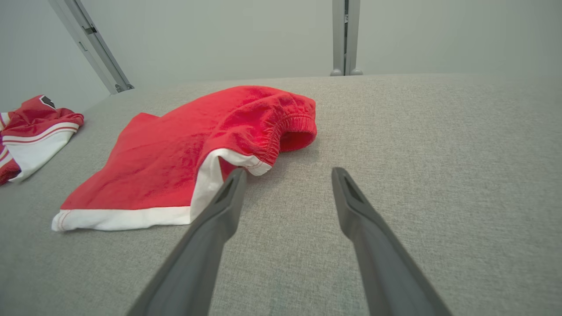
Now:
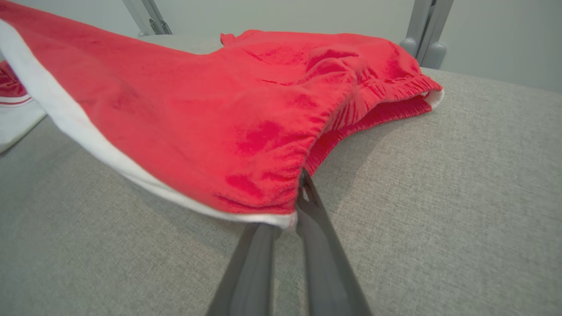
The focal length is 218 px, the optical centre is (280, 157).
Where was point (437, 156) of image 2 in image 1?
[360, 104]
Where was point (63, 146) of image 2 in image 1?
[96, 157]
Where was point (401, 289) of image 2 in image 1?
[356, 153]
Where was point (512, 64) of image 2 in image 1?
[406, 73]
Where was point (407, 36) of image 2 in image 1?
[334, 68]
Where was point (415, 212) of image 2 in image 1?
[354, 126]
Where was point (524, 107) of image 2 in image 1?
[401, 78]
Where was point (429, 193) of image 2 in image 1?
[359, 118]
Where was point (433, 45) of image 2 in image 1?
[353, 71]
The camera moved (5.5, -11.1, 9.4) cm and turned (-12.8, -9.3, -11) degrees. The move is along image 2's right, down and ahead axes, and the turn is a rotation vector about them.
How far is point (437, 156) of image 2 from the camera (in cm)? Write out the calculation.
Same point in image 1: (360, 104)
Lens distortion: small
Corrected for the turn = (360, 104) rotated by (12.8, 9.3, 11) degrees = (427, 65)
Shift in y = 65 - 156 = -91 px
Pixels from centre = 65 - 157 = -92 px
Depth = (focal length * move down - pixels from centre * move ahead) / shift = (218 * (-11.1) - (-92) * 9.4) / (-91) = (-2419.8 - (-864.8)) / (-91) = -1555 / (-91) = 17.1 cm
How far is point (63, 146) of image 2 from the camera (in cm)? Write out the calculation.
Same point in image 1: (96, 157)
Lens distortion: too large to triangulate
Depth by eye ≈ 25.9 cm
